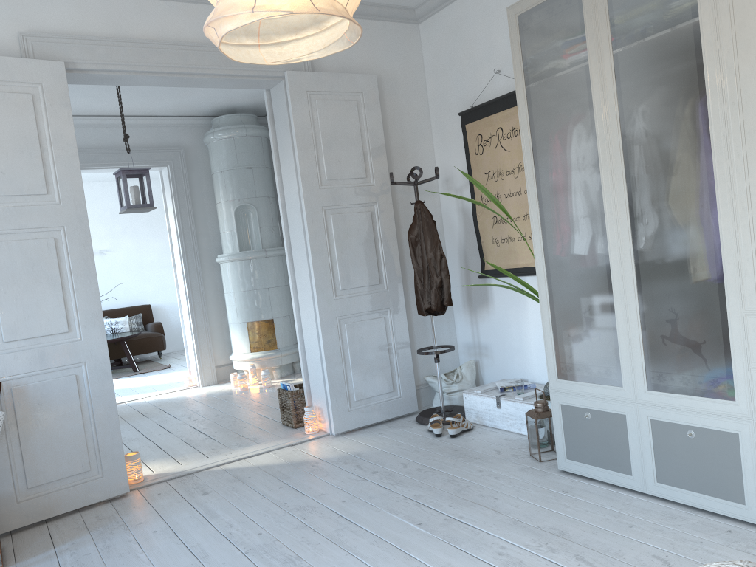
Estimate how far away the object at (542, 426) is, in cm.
334.9
